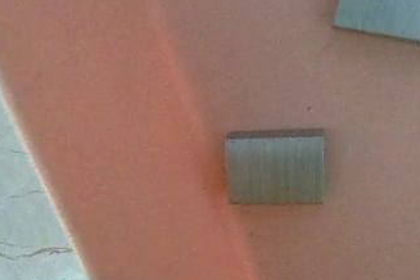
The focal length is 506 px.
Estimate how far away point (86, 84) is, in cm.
6.7
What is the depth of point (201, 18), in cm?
8.9
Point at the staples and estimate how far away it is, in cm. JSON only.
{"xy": [278, 166], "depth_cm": 8.9}
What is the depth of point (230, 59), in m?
0.09
